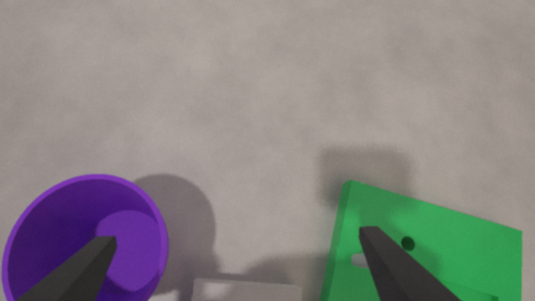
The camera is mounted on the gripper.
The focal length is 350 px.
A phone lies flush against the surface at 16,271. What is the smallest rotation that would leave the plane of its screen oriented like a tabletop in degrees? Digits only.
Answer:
85
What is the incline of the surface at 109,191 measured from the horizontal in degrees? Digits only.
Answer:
82
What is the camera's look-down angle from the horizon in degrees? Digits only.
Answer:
74
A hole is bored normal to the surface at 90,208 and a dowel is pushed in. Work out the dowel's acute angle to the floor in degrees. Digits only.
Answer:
9
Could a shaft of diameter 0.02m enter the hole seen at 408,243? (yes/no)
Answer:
no
